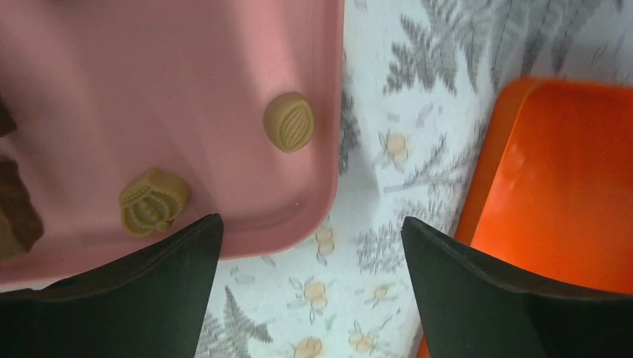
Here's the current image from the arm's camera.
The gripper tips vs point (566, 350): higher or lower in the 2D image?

Higher.

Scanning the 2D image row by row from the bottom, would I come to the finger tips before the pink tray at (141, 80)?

Yes.

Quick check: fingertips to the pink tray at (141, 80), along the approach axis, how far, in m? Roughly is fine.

0.03 meters.

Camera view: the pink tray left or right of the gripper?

Left.

